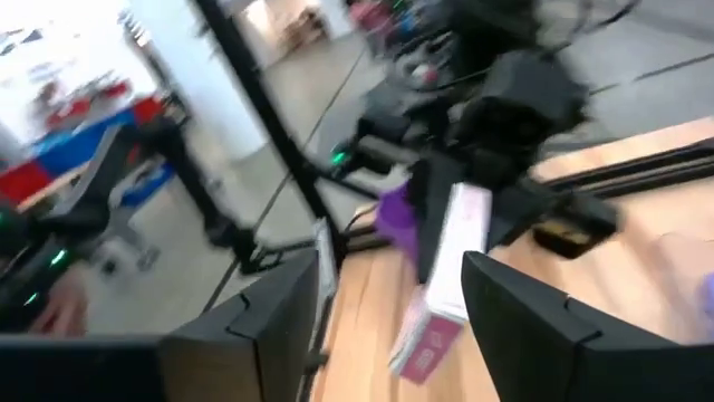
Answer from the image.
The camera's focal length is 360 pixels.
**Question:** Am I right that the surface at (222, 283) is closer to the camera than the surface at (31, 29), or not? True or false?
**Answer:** true

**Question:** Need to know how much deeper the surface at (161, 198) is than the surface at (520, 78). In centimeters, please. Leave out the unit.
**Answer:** 407

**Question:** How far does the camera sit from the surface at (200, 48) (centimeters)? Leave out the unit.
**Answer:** 397

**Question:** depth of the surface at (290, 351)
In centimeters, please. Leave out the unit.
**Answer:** 8

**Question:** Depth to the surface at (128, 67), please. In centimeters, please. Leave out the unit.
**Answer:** 468

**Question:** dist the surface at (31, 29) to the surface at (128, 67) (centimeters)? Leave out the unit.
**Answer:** 98

